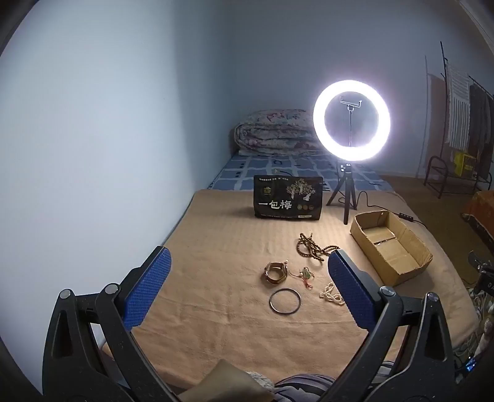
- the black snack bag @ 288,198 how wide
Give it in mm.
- 149 mm
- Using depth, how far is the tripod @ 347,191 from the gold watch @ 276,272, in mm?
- 377 mm
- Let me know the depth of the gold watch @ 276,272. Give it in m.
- 0.451 m
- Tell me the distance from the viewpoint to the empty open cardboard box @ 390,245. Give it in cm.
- 46.0 cm
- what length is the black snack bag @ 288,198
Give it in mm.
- 238 mm
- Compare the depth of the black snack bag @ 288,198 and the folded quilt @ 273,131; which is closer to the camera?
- the black snack bag
